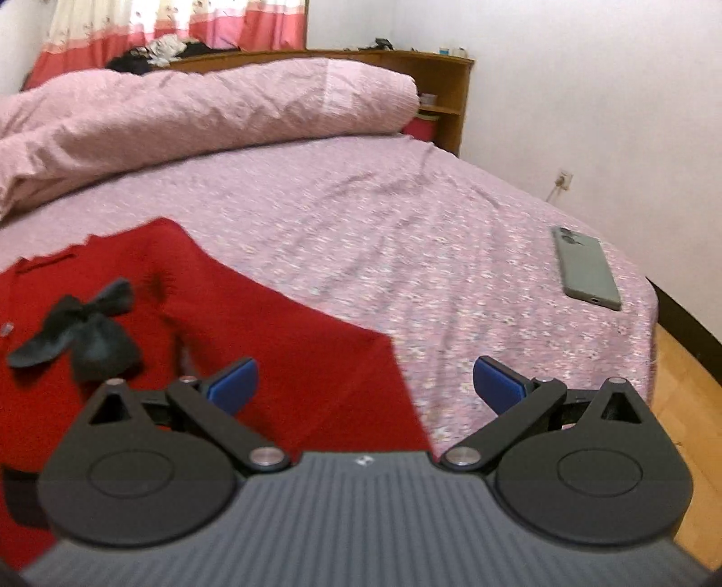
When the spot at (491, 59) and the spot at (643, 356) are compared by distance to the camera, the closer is the spot at (643, 356).
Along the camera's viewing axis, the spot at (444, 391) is 8.2 inches out.
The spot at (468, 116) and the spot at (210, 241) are 76.9 inches apart.
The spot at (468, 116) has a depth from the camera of 72.5 inches.
